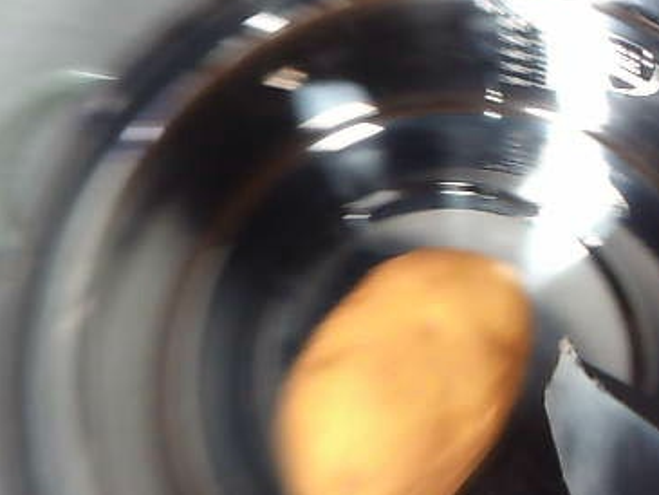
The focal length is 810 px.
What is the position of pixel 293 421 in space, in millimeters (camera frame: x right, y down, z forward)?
(-10, 50, 235)

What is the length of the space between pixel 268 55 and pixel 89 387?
11.0 cm

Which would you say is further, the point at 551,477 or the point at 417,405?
the point at 551,477

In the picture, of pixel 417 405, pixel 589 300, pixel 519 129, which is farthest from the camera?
pixel 589 300

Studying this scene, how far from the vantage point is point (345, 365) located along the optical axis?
0.750 feet

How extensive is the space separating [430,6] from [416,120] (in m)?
0.047

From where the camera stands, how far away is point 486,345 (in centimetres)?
22.5

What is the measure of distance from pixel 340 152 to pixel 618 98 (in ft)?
0.291

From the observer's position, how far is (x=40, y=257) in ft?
0.734

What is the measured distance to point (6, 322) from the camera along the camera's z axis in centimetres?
22.0

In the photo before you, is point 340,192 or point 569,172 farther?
point 340,192

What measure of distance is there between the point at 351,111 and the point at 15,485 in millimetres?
149

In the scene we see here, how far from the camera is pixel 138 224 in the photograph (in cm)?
23.9

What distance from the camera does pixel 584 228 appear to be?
283mm

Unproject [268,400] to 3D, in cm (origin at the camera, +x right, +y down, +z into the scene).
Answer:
(-2.2, 5.4, 29.2)

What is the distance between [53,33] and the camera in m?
0.413

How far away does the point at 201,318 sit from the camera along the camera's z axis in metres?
0.279
